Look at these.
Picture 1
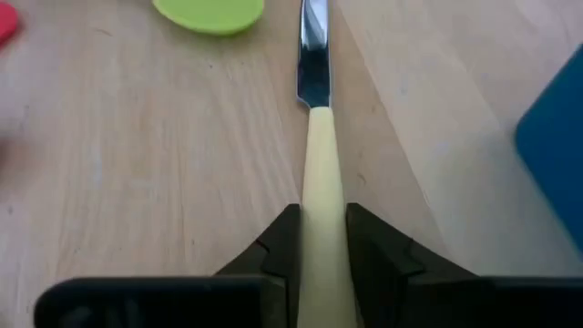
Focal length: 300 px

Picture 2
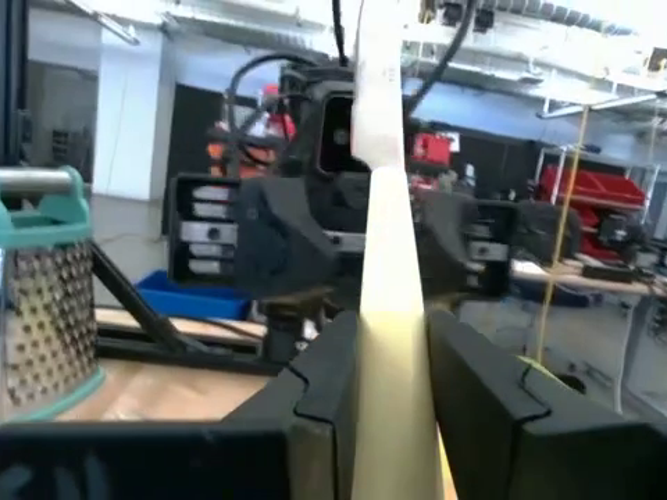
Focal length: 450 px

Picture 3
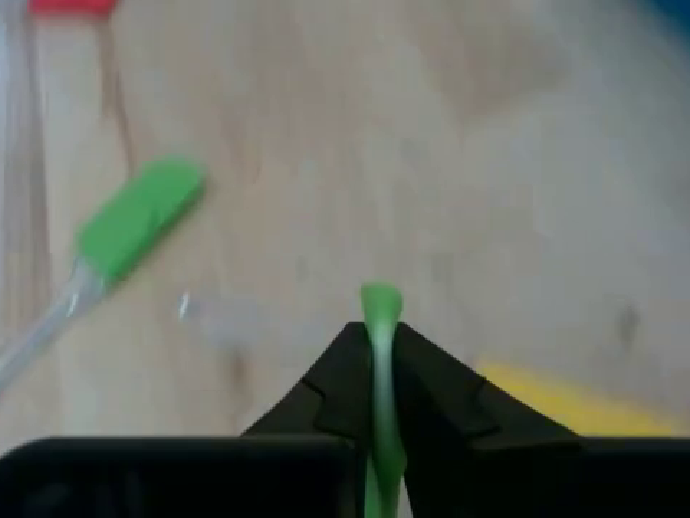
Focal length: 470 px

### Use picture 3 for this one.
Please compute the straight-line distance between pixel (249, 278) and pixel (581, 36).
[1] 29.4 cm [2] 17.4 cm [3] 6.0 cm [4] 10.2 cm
[2]

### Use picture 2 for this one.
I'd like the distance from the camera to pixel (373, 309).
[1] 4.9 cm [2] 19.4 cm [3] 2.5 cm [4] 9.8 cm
[4]

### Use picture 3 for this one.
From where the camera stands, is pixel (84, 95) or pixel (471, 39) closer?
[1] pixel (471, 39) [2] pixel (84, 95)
[1]

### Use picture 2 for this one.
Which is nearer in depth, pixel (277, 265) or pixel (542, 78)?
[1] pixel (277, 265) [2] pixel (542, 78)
[1]

